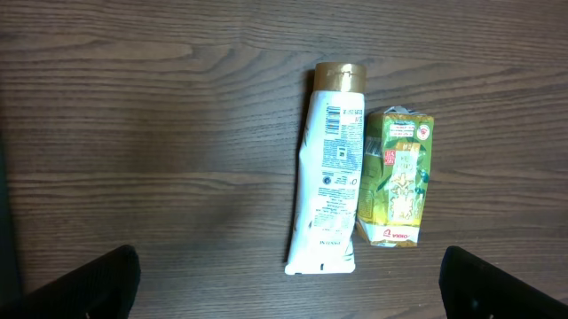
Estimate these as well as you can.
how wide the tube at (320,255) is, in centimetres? 5.8
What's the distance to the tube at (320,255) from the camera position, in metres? 0.287
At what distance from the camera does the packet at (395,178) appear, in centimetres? 26.0
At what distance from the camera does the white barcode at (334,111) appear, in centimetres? 25.8
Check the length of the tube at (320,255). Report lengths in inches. 8.0
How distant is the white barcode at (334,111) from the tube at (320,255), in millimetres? 142
